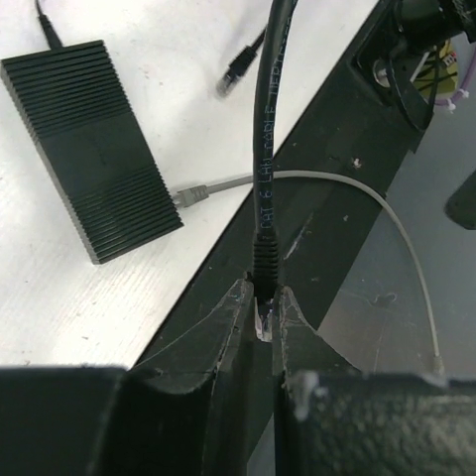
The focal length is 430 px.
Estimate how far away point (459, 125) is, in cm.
53.6
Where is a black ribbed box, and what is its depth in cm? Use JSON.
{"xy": [63, 84], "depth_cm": 27.6}
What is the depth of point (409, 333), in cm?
48.6
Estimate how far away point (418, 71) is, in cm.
49.2
